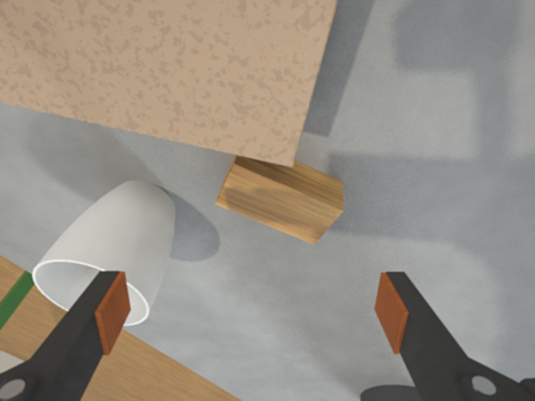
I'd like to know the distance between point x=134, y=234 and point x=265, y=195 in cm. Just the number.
7.6
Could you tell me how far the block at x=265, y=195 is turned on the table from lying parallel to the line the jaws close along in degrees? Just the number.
22
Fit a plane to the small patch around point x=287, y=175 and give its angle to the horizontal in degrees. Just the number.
90
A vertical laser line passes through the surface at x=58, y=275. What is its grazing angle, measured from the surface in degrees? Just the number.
2
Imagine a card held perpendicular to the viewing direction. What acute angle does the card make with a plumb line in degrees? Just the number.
47
